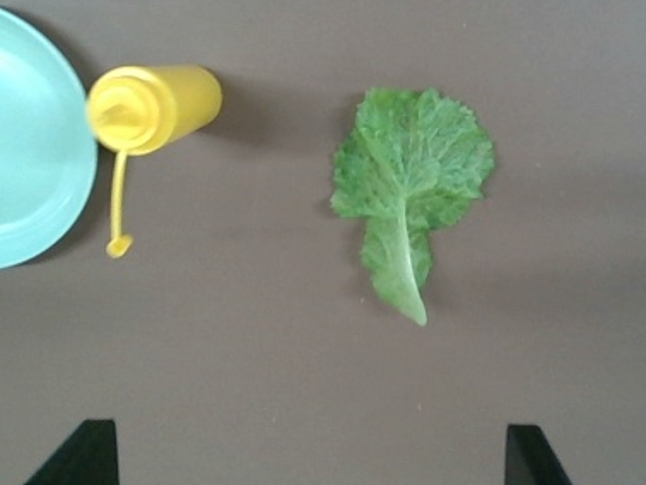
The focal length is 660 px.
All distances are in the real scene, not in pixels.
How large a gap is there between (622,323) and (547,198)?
123 mm

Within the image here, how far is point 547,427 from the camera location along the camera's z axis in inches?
21.78

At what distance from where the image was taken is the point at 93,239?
52.7 centimetres

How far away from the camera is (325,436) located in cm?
56.6

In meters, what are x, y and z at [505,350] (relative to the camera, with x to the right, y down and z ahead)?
(0.148, 0.088, 0.535)

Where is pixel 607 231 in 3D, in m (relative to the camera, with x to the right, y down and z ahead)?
(0.221, -0.009, 0.501)

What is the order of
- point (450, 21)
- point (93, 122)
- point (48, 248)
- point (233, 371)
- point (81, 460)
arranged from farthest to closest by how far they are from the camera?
point (233, 371) > point (48, 248) > point (450, 21) > point (93, 122) > point (81, 460)

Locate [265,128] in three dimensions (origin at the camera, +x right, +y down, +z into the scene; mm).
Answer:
(-42, -85, 494)

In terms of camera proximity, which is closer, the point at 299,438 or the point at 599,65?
the point at 599,65

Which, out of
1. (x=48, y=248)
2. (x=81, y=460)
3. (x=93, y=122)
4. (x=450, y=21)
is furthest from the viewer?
(x=48, y=248)

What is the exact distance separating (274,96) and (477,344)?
25.4cm

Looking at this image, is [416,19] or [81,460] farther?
[416,19]

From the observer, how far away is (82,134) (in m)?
0.486

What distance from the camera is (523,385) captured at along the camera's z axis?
54.3cm

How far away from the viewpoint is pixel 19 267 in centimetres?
53.7

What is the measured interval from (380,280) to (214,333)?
145mm

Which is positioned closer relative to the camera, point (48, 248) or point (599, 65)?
point (599, 65)

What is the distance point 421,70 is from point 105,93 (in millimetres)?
231

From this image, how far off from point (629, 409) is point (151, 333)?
399mm

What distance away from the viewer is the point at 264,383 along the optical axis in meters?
0.555

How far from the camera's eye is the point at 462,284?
521 mm

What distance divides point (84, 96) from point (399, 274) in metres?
0.260

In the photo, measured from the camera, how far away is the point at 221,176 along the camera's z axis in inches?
19.93
